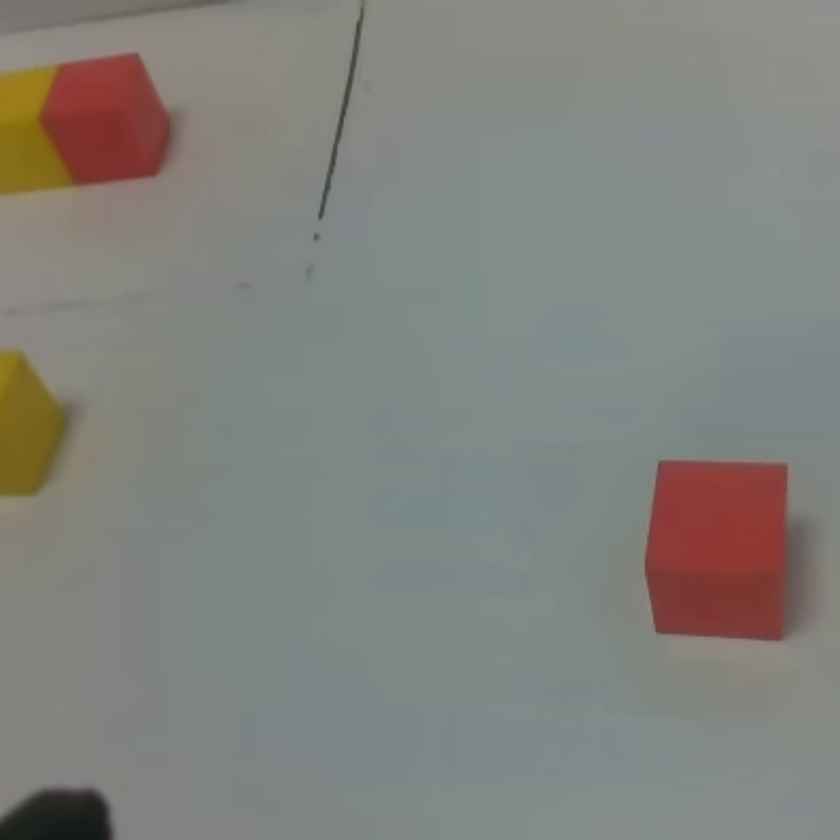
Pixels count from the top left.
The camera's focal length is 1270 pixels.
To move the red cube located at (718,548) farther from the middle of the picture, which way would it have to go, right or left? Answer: right
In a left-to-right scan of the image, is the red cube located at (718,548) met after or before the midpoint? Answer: after
